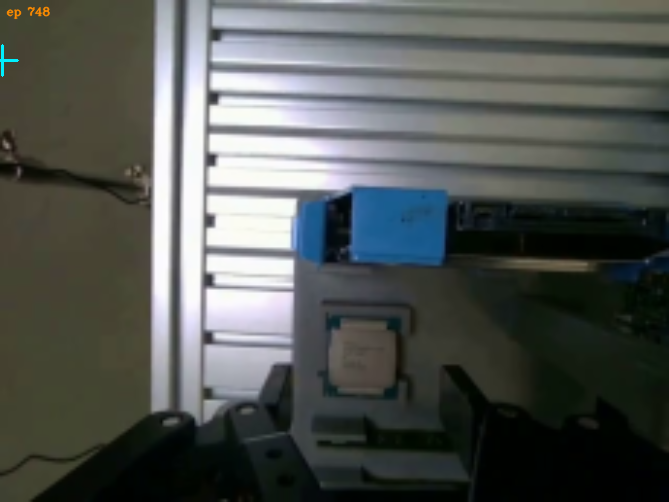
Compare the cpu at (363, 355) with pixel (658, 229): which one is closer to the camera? pixel (658, 229)
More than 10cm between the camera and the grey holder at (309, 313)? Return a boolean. true
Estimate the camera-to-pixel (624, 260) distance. 11.5cm
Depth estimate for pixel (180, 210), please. 26.9cm
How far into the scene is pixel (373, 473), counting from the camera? 27.2cm
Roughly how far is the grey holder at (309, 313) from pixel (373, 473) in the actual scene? 11.7cm
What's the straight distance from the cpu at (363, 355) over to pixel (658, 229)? 16.9cm
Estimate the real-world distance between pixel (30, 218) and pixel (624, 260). 133.3cm
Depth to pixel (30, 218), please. 109.5cm
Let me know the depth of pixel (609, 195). 26.1cm
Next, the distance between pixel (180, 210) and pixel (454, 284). 18.3cm
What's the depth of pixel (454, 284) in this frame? 26.0cm
